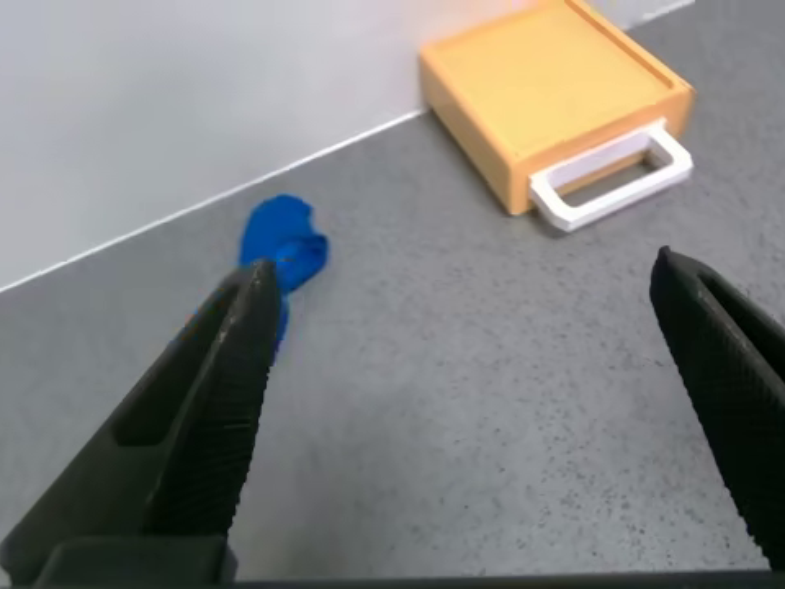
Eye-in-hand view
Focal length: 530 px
As seen in the frame, should the blue cloth at (282, 239) be carried up or down to reach the white handle? Up.
Is the white handle too wide to be grasped by fingers that can open only to 10 centimeters? True or false? False.
Which side of the blue cloth at (282, 239) is the white handle on in the image, left or right? Right.
